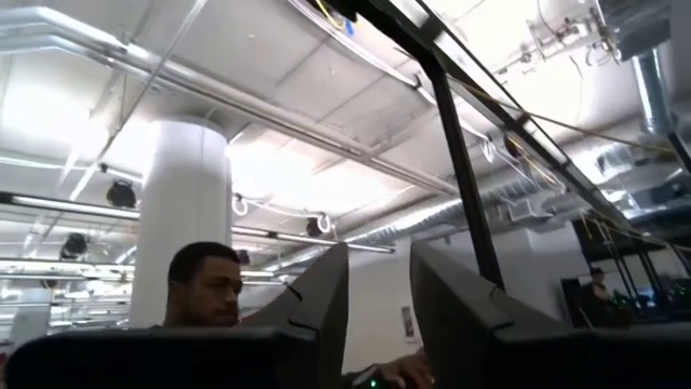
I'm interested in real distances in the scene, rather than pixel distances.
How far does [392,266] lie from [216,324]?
4241 millimetres

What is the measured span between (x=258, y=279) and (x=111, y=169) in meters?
2.655

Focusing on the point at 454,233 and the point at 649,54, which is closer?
the point at 649,54

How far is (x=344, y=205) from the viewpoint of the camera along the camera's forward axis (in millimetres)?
4239

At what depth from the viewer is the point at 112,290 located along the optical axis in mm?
4629

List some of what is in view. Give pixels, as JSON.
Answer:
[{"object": "person", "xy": [205, 283]}]

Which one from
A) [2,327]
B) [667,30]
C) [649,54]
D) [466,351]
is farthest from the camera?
[2,327]

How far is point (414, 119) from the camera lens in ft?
9.449

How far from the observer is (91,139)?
2.459m

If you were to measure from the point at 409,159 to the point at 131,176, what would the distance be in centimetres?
252.1

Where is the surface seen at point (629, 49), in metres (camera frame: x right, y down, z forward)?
(1.774, -0.925, 2.187)

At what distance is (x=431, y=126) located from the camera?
3.008 m

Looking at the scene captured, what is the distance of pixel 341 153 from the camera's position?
3.031m

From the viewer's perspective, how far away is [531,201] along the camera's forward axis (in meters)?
3.865

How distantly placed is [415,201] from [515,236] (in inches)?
54.90

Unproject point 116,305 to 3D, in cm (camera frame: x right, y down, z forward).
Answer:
(-314.3, 147.5, 468.5)

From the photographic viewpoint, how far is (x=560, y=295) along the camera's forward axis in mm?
4047

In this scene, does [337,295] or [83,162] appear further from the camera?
[83,162]
